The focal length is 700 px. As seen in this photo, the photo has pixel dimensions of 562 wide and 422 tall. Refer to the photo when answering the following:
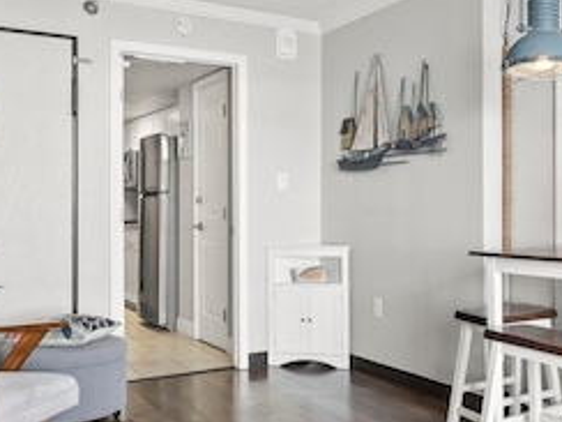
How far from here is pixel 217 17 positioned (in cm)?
471

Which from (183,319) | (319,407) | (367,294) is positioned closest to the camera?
(319,407)

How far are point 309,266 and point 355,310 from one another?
52 cm

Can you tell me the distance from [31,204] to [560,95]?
117 inches

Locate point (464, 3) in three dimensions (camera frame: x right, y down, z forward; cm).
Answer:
(99, -112, 364)

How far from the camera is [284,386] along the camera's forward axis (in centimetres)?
429

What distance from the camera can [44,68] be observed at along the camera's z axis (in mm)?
4235

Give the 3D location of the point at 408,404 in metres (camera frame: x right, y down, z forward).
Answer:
(0.71, 1.05, 3.77)

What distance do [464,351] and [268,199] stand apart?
2.12 m

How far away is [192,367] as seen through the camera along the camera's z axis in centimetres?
483

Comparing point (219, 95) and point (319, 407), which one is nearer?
point (319, 407)

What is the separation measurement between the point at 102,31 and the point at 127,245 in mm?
3799

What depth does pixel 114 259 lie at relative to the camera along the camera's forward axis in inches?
173

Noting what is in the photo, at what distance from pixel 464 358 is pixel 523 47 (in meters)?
1.47

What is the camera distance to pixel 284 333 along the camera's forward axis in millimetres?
4770

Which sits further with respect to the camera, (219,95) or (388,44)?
(219,95)

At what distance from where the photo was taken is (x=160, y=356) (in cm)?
525

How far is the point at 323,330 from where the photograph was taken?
468 cm

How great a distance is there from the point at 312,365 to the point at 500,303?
2.13 meters

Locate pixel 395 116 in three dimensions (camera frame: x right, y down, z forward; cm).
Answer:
(71, -58, 423)

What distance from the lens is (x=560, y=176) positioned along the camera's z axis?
3205 millimetres

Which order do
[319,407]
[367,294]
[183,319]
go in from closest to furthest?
[319,407], [367,294], [183,319]

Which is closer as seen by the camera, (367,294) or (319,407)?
(319,407)
